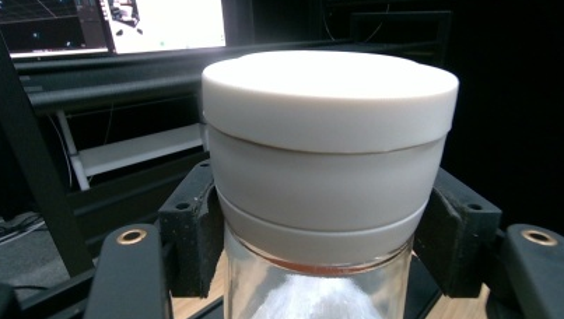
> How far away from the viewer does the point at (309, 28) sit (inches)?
56.1 inches
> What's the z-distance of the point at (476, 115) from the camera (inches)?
39.7 inches
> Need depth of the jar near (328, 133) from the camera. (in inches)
2.2 inches
